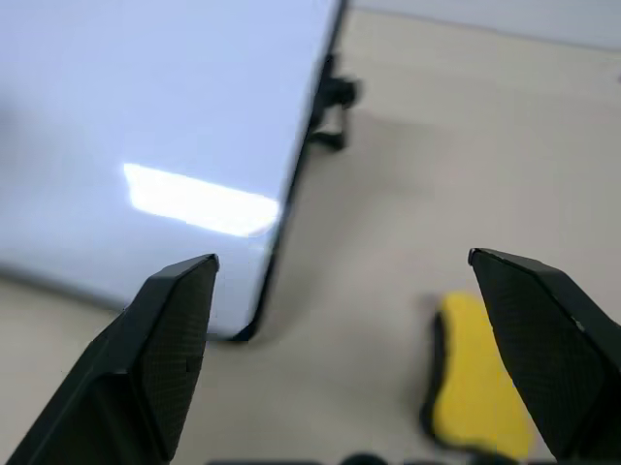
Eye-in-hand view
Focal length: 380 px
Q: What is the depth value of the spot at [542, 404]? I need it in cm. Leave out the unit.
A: 7.3
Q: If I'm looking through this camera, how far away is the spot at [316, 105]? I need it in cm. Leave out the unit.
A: 17.2
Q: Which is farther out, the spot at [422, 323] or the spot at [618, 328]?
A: spot at [422, 323]
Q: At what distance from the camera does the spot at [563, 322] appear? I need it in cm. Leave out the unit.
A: 6.7
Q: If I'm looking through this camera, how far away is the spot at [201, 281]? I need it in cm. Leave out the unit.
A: 9.0
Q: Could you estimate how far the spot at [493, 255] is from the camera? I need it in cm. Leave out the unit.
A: 9.4
